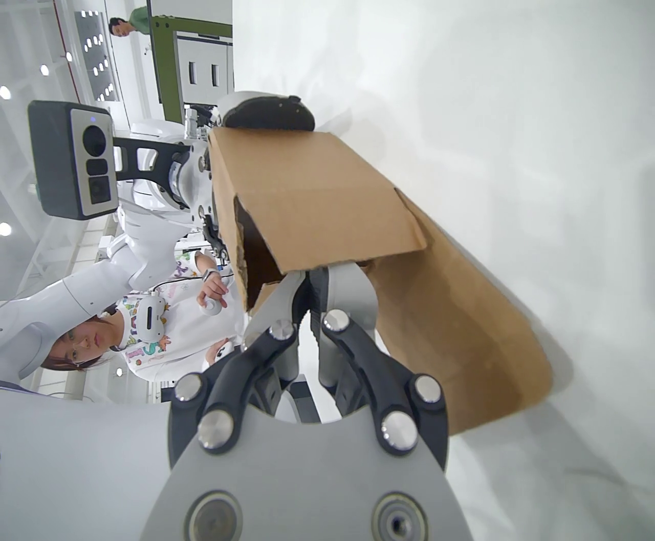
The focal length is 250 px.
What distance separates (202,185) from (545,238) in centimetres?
21.1

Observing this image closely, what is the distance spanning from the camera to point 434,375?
11.4 cm

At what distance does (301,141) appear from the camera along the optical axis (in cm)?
14.3

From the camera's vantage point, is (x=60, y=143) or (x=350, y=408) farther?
(x=60, y=143)

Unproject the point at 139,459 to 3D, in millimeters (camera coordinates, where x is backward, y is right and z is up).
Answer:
(-326, -273, -304)

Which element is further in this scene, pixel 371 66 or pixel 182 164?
pixel 182 164

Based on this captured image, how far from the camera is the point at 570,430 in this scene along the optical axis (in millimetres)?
64

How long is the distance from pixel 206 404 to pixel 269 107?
140mm

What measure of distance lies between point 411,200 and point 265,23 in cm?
28.9

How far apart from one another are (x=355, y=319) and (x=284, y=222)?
4.7 centimetres

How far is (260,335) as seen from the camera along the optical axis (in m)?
0.08

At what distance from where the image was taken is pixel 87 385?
359.1 cm

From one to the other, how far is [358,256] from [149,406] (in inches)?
20.94

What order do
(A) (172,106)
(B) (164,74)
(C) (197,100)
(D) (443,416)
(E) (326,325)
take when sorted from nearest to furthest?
1. (D) (443,416)
2. (E) (326,325)
3. (B) (164,74)
4. (A) (172,106)
5. (C) (197,100)

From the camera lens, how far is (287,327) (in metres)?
0.08

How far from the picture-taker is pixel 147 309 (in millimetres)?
796

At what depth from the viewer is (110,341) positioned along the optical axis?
0.76m

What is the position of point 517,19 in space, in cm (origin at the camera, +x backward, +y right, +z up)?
(-6.3, 5.6, 6.8)

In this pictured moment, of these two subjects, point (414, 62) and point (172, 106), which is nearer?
point (414, 62)

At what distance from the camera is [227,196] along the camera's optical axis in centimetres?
11.1

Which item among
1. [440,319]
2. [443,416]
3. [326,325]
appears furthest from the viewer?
[440,319]

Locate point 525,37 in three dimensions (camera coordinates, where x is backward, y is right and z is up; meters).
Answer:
(-0.062, 0.058, 0.062)
